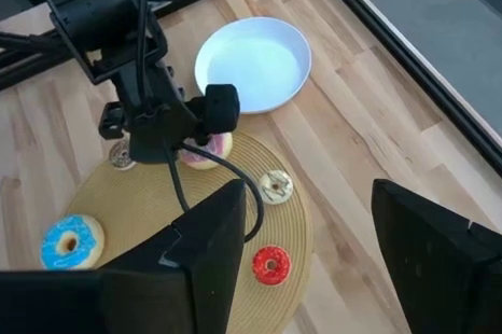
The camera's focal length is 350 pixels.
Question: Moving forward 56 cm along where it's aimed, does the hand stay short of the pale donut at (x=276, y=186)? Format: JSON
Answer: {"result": false}

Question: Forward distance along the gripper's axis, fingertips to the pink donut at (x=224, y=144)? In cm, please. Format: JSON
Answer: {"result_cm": 37.5}

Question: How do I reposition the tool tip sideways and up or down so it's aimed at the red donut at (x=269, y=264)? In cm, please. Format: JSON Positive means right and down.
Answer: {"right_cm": -2.8, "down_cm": 25.2}

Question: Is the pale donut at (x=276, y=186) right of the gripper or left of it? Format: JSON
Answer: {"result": "left"}

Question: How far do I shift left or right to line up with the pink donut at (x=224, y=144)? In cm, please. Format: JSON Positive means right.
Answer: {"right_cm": -9.5}

